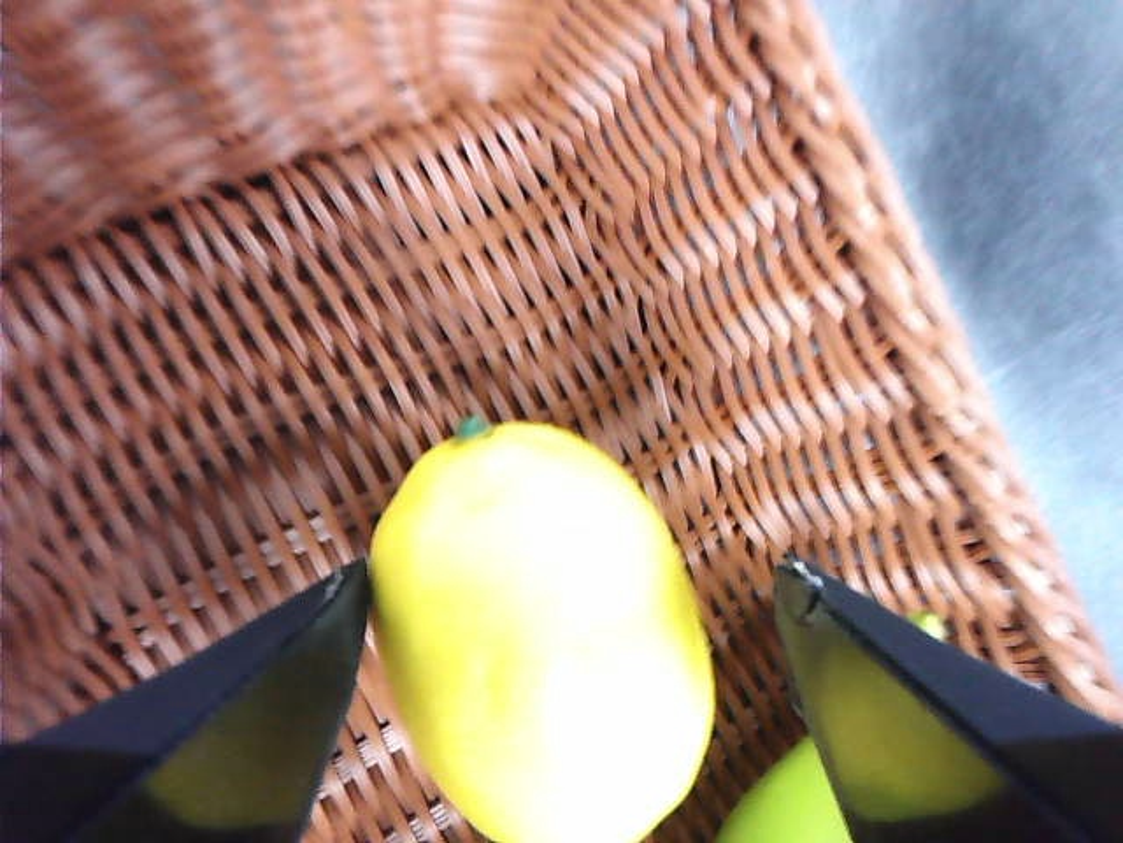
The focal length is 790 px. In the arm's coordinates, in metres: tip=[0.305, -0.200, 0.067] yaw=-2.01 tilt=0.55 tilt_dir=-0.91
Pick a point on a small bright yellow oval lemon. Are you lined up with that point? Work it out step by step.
Small bright yellow oval lemon: at (536, 634)
Going straight down, the gripper lands at: (574, 583)
Offset right in the image: about -0.008 m
Offset up in the image: about -0.007 m
Image right, in the arm's axes = (cos(yaw), sin(yaw)) = (cos(-2.01), sin(-2.01)) = (-0.425, -0.905)
Image up, in the arm's axes = (-sin(yaw), cos(yaw)) = (0.905, -0.425)
Move = offset right * image right + offset up * image up = -0.008 * (-0.425, -0.905) + (-0.007) * (0.905, -0.425) = (-0.003, 0.010) m
New position = tip + move = (0.305, -0.200) + (-0.003, 0.010) = (0.302, -0.190) m
Distance to move = sqrt((-0.003)^2 + 0.010^2) = 0.010 m
Lined up (within 0.02 m)? 0.010 < 0.02, so yes
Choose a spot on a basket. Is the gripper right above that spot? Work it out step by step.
Basket: at (529, 230)
Going straight down, the gripper lands at: (574, 583)
Offset right in the image: about 0.001 m
Offset up in the image: about 0.077 m
Image right, in the arm's axes = (cos(yaw), sin(yaw)) = (cos(-2.01), sin(-2.01)) = (-0.425, -0.905)
Image up, in the arm's axes = (-sin(yaw), cos(yaw)) = (0.905, -0.425)
Move = offset right * image right + offset up * image up = 0.001 * (-0.425, -0.905) + 0.077 * (0.905, -0.425) = (0.069, -0.034) m
New position = tip + move = (0.305, -0.200) + (0.069, -0.034) = (0.374, -0.234) m
Distance to move = sqrt(0.069^2 + (-0.034)^2) = 0.077 m
Lined up (within 0.02 m)? 0.077 >= 0.02, so no
